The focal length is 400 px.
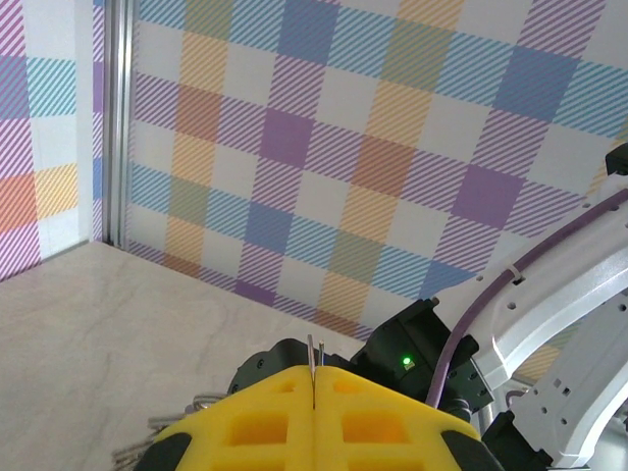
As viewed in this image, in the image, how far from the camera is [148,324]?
0.628m

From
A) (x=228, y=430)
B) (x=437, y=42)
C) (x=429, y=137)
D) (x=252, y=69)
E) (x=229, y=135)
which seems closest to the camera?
(x=228, y=430)

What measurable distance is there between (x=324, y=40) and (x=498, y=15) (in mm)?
253

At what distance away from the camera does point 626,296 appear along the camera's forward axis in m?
0.341

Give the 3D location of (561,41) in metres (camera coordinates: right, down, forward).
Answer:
(0.342, -0.269, 0.552)

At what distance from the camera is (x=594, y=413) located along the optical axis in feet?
1.157

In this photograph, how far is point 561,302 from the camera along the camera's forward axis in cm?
26.4

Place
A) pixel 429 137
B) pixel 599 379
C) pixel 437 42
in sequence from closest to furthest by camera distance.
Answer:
pixel 599 379
pixel 437 42
pixel 429 137

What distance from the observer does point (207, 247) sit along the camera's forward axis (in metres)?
0.830

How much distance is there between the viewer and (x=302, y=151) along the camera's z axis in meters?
0.706

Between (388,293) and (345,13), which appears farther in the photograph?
(388,293)

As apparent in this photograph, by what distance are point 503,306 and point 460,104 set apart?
0.435 meters

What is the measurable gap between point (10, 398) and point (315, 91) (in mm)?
596

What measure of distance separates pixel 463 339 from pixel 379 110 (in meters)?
0.468

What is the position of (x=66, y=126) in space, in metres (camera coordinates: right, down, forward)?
(-0.426, -0.187, 0.682)

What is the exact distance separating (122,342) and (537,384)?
538mm

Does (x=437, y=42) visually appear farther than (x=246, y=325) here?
No

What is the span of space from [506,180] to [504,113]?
103 millimetres

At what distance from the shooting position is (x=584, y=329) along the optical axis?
0.369 m

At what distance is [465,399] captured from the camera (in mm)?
264

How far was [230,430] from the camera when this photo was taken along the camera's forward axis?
69mm

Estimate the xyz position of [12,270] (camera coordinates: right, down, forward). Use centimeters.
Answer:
(-50.8, 5.9, 66.4)
